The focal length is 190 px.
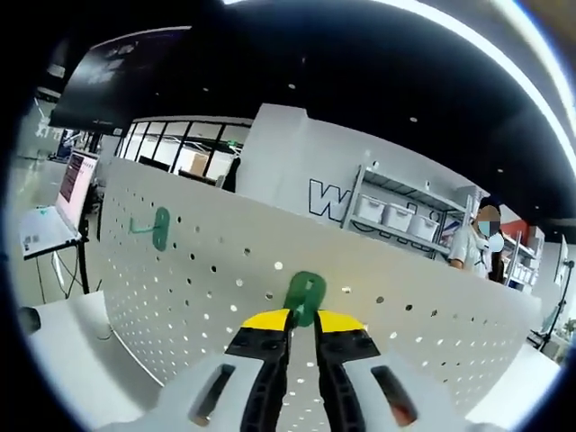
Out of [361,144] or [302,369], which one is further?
[361,144]

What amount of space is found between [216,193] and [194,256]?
59 millimetres

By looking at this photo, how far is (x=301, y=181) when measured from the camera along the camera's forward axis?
104.62 inches

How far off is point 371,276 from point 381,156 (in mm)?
2778

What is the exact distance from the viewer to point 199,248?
0.145 m

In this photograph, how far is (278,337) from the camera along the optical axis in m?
0.070

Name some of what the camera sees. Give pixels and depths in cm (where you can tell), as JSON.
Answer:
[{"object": "pegboard", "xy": [198, 288], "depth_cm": 14.6}, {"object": "person", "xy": [472, 247]}]

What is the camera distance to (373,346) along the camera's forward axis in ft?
0.211

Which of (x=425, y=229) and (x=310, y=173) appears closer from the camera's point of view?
(x=425, y=229)

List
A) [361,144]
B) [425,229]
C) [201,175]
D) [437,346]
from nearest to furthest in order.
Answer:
[437,346], [425,229], [361,144], [201,175]

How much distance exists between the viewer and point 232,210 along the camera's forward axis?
5.45 inches

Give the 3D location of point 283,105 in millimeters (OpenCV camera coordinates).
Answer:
(-242, -1795, 2593)

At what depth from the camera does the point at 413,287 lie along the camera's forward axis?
11.3cm

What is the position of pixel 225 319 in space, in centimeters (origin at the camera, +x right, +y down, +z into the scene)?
(-6.4, 8.7, 14.1)

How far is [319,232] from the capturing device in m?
0.126

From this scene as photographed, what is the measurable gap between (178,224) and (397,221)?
205.1 cm

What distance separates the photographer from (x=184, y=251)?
149mm

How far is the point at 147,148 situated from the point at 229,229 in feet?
18.002
